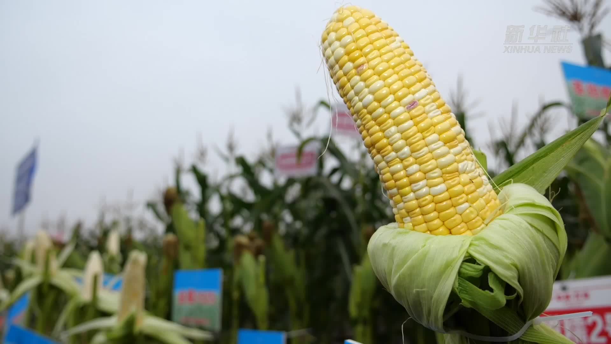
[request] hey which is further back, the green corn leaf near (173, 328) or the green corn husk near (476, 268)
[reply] Of the green corn leaf near (173, 328) and the green corn husk near (476, 268), the more remote from the camera is the green corn leaf.
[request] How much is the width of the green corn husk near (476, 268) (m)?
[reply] The physical width of the green corn husk near (476, 268) comes out to 0.110 m.
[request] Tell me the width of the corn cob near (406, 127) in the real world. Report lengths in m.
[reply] The real-world width of the corn cob near (406, 127) is close to 0.059 m.
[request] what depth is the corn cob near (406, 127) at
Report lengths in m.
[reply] The distance between the camera and the corn cob near (406, 127) comes out to 0.360 m.
